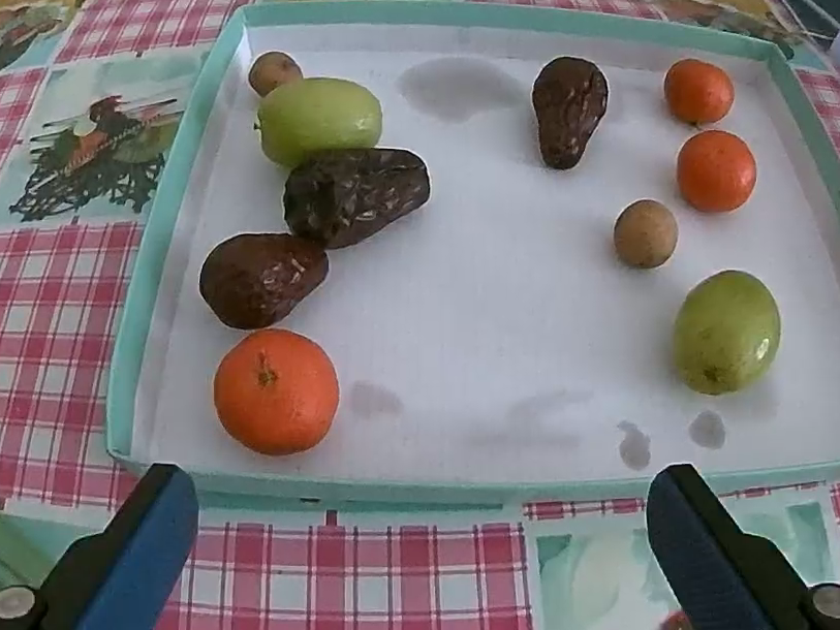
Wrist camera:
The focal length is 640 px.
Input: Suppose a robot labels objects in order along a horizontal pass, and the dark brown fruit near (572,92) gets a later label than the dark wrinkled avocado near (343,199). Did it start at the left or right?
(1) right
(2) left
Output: (2)
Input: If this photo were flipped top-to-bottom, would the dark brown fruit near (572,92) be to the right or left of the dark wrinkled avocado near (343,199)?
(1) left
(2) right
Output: (2)
